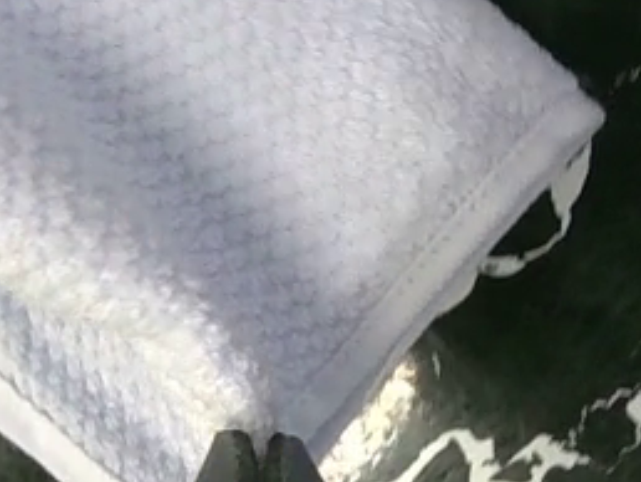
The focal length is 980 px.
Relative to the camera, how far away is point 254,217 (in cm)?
17.9

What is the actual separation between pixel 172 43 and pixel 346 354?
6.6cm

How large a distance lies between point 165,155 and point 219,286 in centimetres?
2.7

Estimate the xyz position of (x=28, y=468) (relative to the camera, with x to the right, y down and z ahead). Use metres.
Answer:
(-0.071, 0.055, 0.229)

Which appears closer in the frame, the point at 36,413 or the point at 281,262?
the point at 281,262

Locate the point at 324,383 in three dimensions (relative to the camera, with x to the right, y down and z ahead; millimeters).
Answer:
(1, 26, 173)

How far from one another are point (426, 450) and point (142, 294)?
0.069m

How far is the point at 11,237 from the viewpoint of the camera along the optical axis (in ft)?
0.556

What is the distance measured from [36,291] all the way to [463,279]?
0.266 feet

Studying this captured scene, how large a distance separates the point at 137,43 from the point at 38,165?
0.100ft

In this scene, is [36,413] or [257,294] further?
[36,413]

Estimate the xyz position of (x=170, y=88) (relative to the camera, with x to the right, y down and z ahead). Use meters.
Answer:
(-0.028, -0.028, 0.182)

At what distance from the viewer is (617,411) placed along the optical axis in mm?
188

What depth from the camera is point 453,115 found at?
0.175 m

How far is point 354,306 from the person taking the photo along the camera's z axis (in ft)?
0.577

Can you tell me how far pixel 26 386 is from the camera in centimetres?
21.2

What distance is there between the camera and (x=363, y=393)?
0.576ft

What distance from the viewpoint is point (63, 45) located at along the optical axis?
182 millimetres

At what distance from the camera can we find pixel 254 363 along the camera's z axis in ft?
0.558

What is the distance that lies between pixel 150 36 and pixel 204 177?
29 mm

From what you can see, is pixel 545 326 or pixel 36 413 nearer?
pixel 545 326
